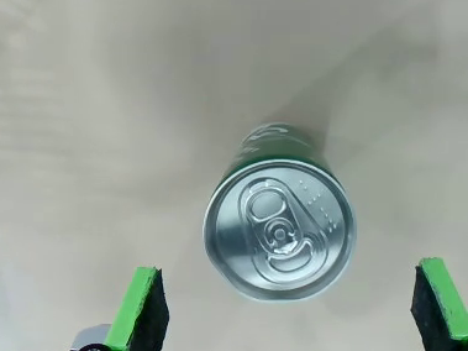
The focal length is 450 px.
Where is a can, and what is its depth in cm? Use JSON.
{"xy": [280, 224], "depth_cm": 14.9}
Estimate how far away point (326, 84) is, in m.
0.271
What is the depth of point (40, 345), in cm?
31.2
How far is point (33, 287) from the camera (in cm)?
30.1
